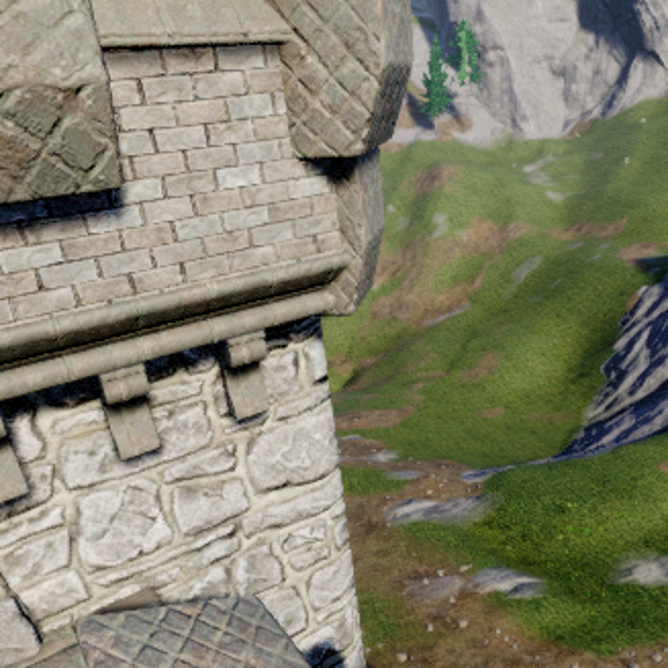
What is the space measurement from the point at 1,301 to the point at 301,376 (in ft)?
8.74

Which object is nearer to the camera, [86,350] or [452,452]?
[86,350]

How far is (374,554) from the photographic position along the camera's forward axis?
2520 cm

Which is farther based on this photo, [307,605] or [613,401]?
[613,401]

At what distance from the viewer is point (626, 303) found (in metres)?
46.9

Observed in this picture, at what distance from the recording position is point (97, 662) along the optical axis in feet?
13.2

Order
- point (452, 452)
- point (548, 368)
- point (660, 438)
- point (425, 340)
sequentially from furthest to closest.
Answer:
point (425, 340), point (548, 368), point (452, 452), point (660, 438)

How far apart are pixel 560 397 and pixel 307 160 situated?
41.7m

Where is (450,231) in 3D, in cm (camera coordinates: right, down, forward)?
(1219, -1013, 6712)

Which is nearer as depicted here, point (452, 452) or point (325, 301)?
point (325, 301)

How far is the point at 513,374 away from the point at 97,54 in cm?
4493

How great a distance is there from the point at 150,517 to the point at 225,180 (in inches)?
119

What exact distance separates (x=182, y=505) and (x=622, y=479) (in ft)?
82.0

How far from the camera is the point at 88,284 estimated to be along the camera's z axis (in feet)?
15.7

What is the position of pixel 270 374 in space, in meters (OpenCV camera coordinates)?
(-0.56, 0.41, 6.21)

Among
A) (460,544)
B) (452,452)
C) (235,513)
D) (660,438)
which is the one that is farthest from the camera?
(452,452)

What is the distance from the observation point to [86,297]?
4.79 m

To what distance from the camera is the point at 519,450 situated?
37030mm

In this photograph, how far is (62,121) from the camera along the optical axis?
4.08 m

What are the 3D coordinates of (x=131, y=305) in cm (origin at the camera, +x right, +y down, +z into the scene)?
(-140, -17, 489)

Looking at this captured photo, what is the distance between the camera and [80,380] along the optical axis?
539 centimetres

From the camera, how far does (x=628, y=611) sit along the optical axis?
64.6 feet

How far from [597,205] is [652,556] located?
5049 cm
